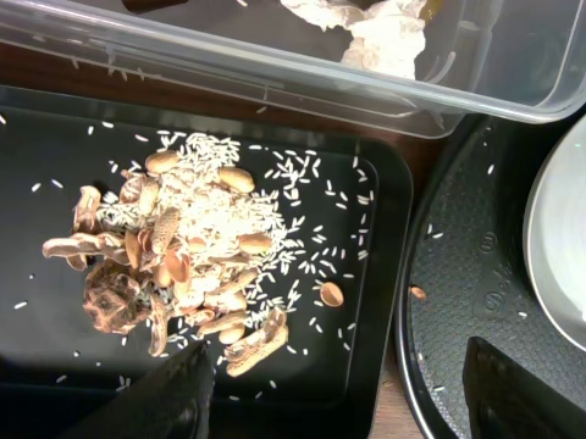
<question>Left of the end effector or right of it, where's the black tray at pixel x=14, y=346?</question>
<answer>left</answer>
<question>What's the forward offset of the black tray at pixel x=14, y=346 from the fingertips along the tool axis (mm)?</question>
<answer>approx. 106 mm</answer>
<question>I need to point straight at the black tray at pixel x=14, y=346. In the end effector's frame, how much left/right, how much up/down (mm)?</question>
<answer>left 195 mm, down 99 mm</answer>
